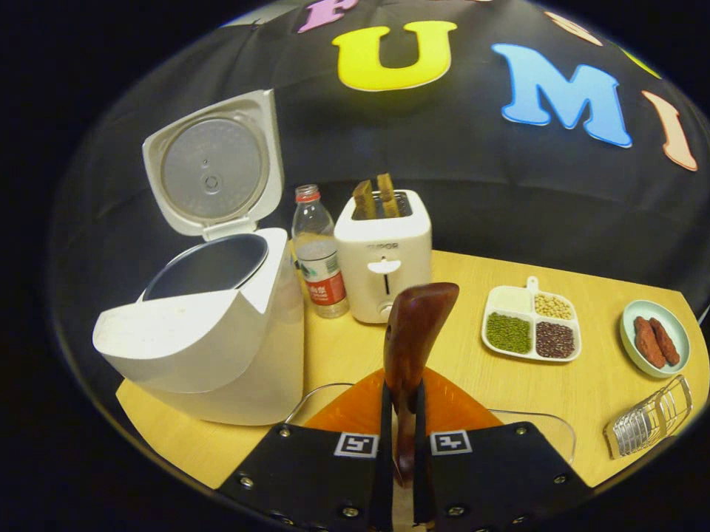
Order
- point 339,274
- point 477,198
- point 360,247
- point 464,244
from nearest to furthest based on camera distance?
point 360,247
point 339,274
point 477,198
point 464,244

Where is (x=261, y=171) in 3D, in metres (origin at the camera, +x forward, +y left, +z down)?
(0.302, 0.142, -0.154)

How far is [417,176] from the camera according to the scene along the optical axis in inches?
20.63

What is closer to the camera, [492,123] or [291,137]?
[492,123]

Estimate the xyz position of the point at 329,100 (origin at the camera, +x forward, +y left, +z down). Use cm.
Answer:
(46.8, 9.4, -47.7)

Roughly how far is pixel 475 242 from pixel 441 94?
0.438 m

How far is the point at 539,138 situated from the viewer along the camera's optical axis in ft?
1.078

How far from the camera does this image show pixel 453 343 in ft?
0.996

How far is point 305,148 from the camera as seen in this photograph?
0.565 metres

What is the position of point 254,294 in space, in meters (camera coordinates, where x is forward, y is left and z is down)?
(0.226, 0.104, 0.031)

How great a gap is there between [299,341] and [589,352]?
16.79 inches

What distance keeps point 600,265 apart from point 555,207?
9.31 inches

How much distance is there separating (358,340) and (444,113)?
55.8 centimetres

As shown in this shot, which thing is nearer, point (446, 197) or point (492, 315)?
point (492, 315)

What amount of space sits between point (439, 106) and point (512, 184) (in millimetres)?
267

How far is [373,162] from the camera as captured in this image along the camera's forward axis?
545 millimetres

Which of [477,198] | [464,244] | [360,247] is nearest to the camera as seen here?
[360,247]

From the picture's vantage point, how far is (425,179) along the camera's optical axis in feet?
1.707

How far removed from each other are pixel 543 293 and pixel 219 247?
558 mm

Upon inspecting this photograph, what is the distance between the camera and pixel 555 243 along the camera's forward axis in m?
0.424

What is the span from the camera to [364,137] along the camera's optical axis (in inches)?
20.13

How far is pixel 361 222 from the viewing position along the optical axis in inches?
12.21

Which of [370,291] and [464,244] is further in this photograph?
[464,244]
